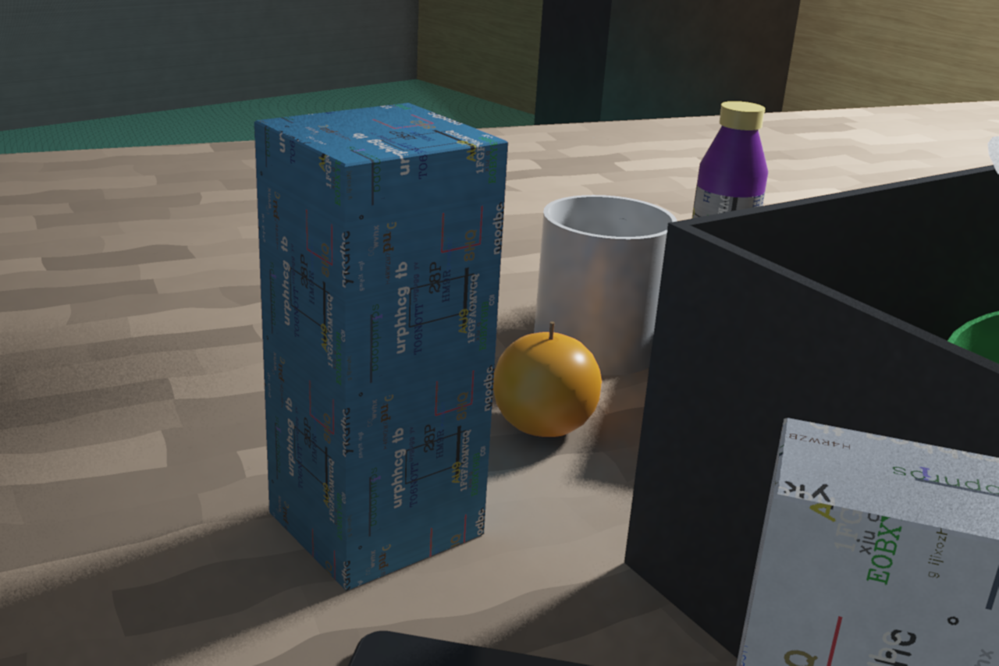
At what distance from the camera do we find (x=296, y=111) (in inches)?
159.66

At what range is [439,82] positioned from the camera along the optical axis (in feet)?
15.099

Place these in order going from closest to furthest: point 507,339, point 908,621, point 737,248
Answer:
point 908,621, point 737,248, point 507,339

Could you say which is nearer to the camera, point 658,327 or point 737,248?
point 737,248

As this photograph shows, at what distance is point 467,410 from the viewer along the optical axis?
485mm

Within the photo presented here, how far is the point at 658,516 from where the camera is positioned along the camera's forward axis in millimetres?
482

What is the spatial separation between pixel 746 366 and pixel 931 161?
0.922 metres

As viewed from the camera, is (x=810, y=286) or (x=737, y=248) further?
(x=737, y=248)

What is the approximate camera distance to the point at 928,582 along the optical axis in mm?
230

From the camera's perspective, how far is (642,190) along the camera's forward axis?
3.473ft

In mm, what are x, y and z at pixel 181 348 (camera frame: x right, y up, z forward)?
(-203, -10, 689)

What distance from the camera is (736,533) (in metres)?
0.440

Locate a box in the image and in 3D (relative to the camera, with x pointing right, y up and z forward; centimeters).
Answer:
[378,331], at (-4.9, 0.1, 43.6)

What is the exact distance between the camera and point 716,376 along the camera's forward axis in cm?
43.2

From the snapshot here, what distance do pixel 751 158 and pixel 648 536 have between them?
0.358m

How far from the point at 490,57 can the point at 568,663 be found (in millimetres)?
4093

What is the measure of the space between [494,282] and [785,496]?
0.814ft

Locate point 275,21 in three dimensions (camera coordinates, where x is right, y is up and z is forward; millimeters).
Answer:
(-860, 1199, 4143)
